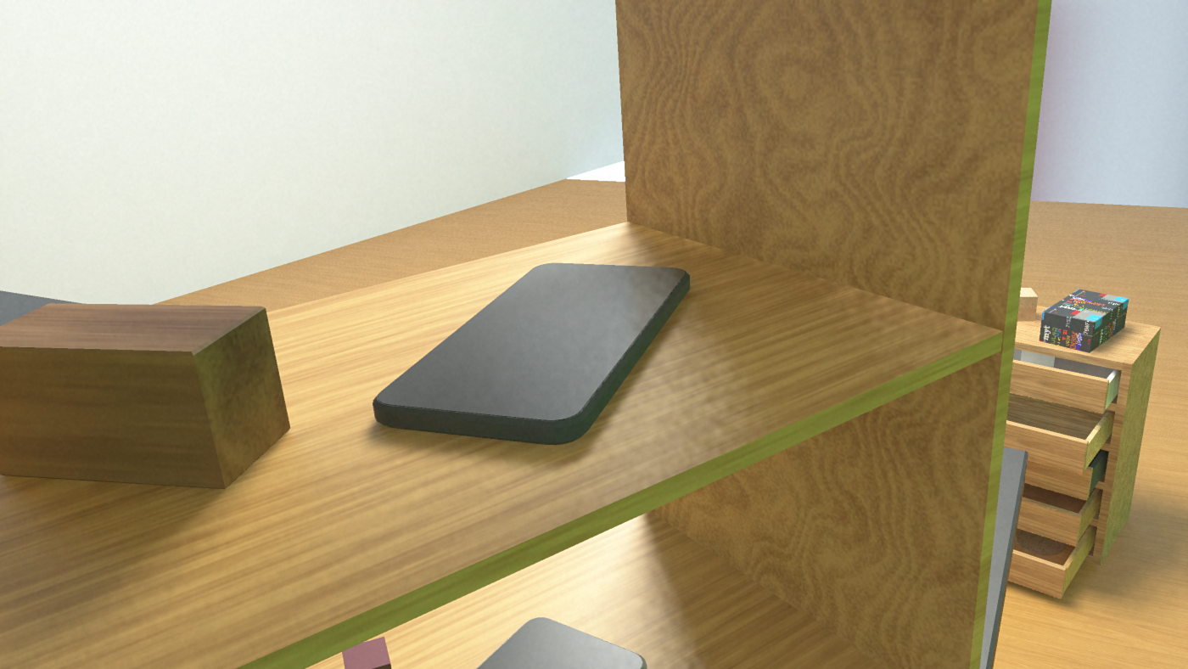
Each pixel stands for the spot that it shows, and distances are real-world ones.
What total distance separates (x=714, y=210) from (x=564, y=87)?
498.0 cm

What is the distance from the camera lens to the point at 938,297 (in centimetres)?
36.2

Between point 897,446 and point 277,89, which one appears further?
point 277,89

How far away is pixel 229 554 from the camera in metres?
0.241

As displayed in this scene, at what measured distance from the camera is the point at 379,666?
43.7 centimetres

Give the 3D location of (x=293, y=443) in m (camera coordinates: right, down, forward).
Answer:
(-0.095, 0.034, 0.297)

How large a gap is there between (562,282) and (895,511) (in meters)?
0.177

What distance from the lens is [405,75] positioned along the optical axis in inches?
174.56

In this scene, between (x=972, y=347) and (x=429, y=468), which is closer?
(x=429, y=468)

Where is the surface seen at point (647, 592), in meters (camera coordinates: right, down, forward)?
(0.029, 0.139, 0.508)

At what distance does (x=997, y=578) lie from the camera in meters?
0.511

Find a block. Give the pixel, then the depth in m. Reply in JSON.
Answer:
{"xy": [138, 393], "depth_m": 0.265}

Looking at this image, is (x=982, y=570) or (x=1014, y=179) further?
(x=982, y=570)

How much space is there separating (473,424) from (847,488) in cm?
21.4

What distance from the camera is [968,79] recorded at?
32.8 centimetres

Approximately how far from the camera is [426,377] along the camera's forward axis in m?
0.318

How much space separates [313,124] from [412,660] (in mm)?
3979

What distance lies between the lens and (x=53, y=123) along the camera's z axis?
334.7cm
